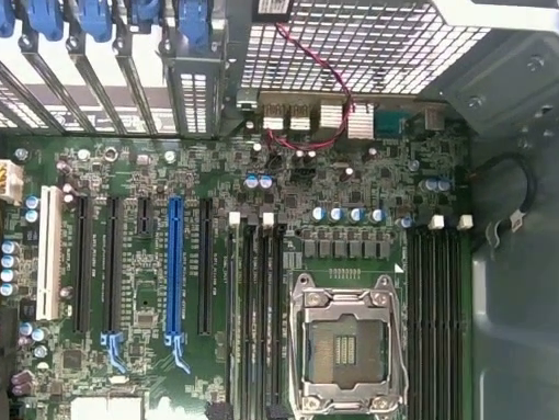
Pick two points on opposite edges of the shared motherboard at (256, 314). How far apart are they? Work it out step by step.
Real span ≈ 30.5 cm
Edge pixels: (21, 323), (469, 307)
Span in pixels = √((469 - 21)² + (323 - 307)²) = 448 px
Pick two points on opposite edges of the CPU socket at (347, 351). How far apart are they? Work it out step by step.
Real span ≈ 8.3 cm
Edge pixels: (346, 289), (348, 413)
Span in pixels = √((348 - 346)² + (413 - 289)²) = 124 px
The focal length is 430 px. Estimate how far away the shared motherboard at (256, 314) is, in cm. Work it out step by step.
Distance from the camera = focal length · real span / span in pixels = 430 · 30.5 / 448 = 29.3 cm
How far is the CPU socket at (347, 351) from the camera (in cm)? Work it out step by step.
Distance from the camera = focal length · real span / span in pixels = 430 · 8.3 / 124 = 28.8 cm
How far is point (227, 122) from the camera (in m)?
0.298
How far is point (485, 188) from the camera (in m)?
0.292
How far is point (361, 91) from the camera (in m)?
0.267
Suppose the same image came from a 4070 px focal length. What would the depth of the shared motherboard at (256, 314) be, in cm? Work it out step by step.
Distance from the camera = focal length · real span / span in pixels = 4070 · 30.5 / 448 = 277.1 cm
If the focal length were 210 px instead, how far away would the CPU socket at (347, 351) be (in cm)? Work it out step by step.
Distance from the camera = focal length · real span / span in pixels = 210 · 8.3 / 124 = 14.1 cm
